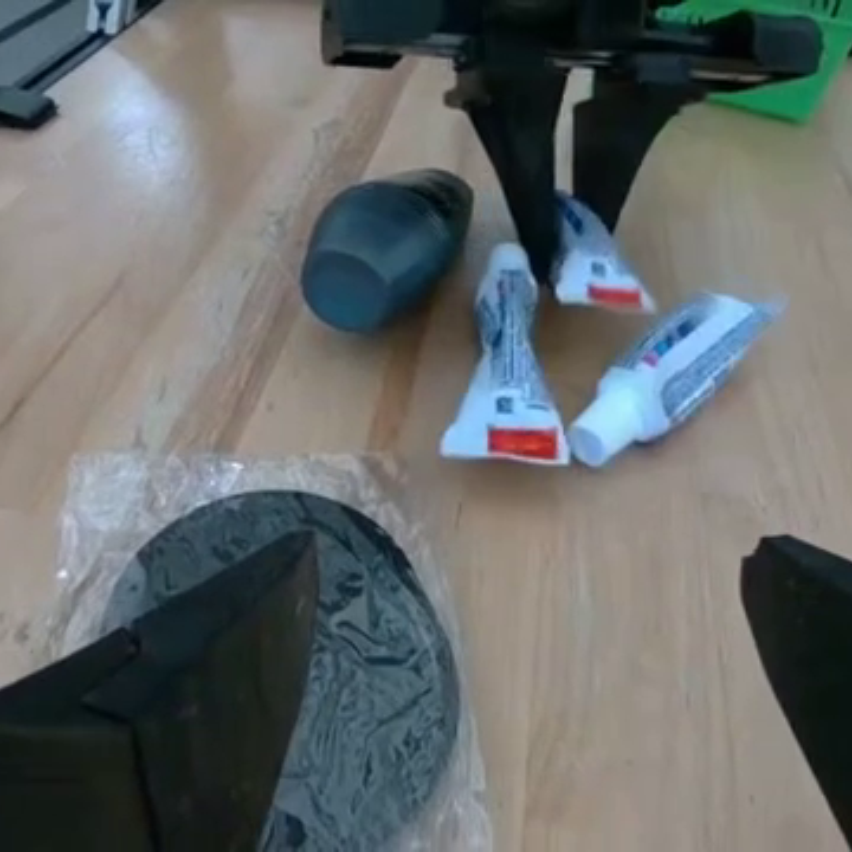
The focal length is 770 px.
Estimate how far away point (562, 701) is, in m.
0.180
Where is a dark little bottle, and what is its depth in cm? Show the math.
Pixel: (389, 228)
Edge pixels: (338, 196), (432, 290)
Span in pixels = sqrt((432 - 338)^2 + (290 - 196)^2) = 133 px
Physical span: about 4.3 cm
Distance from the camera = focal length * physical span / span in pixels = 770 * 4.3 / 133 = 24.9 cm
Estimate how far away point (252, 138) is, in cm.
36.8
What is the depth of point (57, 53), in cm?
42.5
